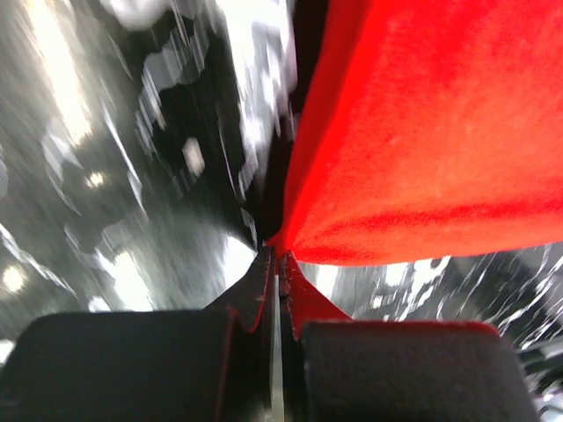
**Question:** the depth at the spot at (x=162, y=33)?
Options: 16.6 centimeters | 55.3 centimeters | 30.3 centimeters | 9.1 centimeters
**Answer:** 9.1 centimeters

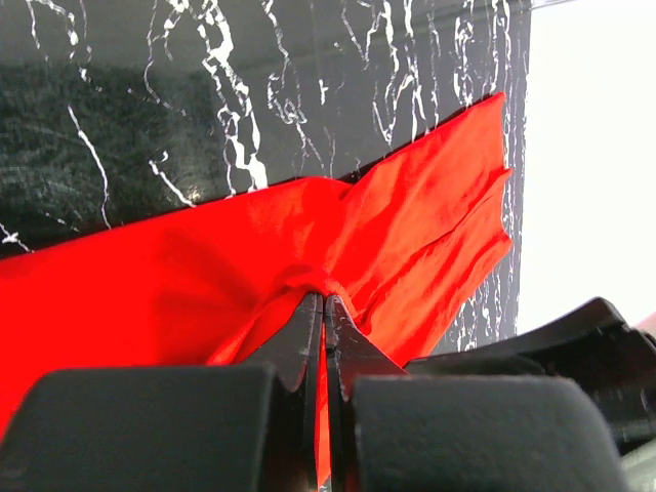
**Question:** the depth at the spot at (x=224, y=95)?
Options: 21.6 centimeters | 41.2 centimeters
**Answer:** 21.6 centimeters

